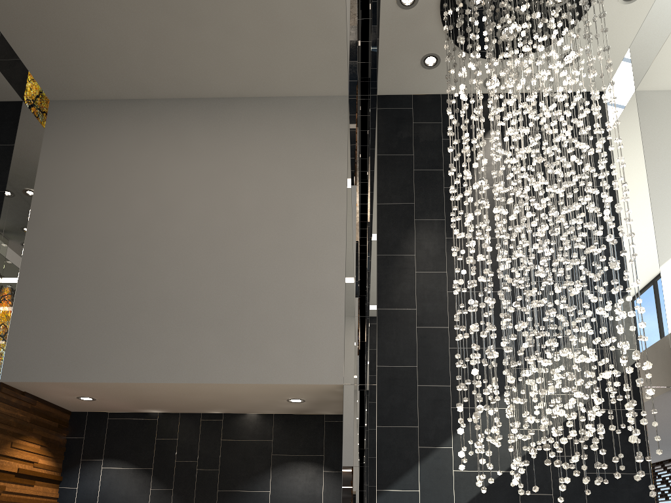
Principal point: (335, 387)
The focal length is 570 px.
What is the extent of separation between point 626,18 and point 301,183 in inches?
127

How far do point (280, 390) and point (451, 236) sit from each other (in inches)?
87.0

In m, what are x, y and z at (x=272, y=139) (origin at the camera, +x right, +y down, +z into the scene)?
(-0.64, -2.56, 5.82)

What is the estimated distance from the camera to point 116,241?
5.60 m

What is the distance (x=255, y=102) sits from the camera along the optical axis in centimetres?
595

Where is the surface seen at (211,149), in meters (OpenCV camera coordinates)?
(-1.27, -2.46, 5.82)

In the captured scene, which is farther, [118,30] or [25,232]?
[25,232]

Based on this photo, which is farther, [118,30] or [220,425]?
[220,425]

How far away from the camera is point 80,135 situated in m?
5.93

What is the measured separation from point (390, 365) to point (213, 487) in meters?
2.50

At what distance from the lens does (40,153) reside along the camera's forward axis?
5903mm

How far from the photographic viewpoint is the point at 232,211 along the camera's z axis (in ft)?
18.4

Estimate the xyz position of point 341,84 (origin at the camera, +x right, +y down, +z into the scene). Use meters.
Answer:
(0.06, -3.10, 5.77)

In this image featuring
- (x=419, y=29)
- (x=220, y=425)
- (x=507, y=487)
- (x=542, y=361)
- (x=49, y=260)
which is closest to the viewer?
(x=542, y=361)

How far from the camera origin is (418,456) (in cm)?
492

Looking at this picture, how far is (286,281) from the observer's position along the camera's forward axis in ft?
17.7

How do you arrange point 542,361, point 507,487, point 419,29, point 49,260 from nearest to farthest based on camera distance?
point 542,361 < point 507,487 < point 419,29 < point 49,260

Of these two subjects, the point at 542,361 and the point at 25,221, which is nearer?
the point at 542,361

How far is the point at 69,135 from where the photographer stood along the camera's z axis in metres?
5.94

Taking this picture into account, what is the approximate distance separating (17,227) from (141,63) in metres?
2.05

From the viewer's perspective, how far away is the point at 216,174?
5743 mm

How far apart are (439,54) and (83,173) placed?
3739mm

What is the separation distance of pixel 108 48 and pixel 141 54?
30cm
